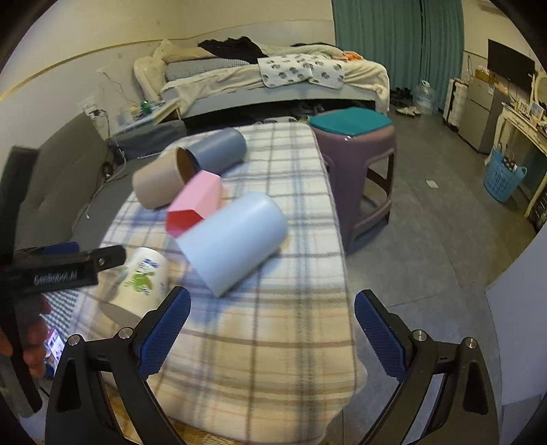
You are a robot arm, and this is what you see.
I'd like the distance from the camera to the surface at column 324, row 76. It's 1291 mm away.
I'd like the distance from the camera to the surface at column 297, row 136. It's 433 mm away.
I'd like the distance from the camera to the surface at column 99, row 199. It's 777 mm away.
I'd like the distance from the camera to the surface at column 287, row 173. It's 342 mm away.
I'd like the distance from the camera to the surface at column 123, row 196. It's 749 mm away.
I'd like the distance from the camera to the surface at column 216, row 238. It's 180 mm away.
